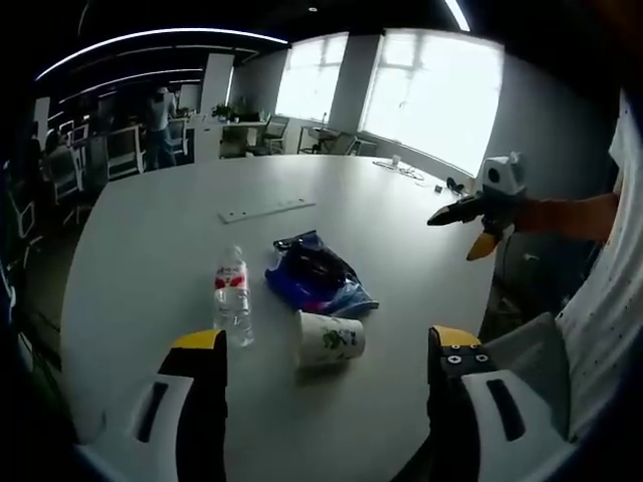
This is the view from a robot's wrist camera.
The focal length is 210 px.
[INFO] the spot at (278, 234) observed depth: 47.7cm
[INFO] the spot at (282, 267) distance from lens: 34.7cm
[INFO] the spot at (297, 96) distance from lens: 349.6cm
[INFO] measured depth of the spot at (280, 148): 291.7cm
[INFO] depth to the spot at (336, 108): 291.7cm
